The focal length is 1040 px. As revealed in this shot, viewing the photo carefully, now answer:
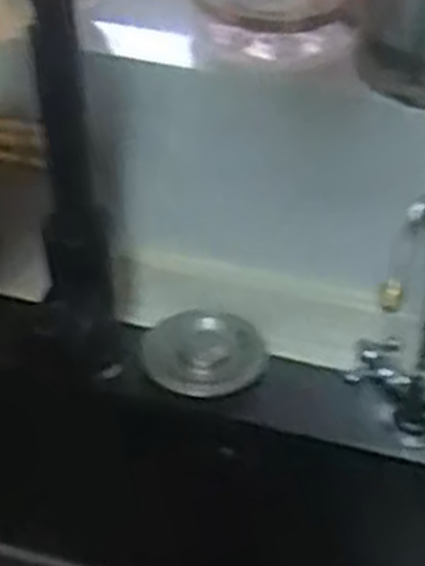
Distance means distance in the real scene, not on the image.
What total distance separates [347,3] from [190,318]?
0.250 meters

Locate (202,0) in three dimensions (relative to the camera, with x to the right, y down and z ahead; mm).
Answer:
(-7, -185, 669)

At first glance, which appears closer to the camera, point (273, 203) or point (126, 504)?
point (273, 203)

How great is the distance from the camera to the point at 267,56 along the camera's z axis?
0.657 meters

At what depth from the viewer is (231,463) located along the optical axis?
0.717 m

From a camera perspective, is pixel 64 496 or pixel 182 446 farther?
pixel 64 496

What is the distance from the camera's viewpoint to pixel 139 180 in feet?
2.362

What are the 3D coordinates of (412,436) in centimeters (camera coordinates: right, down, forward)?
(12.9, 9.8, 67.6)

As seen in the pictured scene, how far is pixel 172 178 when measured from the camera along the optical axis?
0.715m

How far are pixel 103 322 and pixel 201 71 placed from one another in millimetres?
174

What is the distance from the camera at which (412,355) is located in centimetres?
65.4

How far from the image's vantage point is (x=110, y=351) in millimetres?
690

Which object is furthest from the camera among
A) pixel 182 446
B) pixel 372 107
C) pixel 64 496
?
pixel 64 496

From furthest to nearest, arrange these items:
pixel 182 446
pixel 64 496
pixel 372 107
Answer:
pixel 64 496
pixel 182 446
pixel 372 107

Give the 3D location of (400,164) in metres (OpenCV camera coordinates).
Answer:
(0.120, -0.075, 0.651)

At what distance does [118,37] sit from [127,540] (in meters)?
0.380

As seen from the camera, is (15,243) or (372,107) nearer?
(372,107)

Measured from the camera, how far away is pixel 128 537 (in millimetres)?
787

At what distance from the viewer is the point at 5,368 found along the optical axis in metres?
0.722

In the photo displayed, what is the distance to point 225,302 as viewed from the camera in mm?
739

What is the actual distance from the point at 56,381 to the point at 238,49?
256mm

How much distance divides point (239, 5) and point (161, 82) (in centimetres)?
7.7

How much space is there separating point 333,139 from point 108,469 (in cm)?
28.7
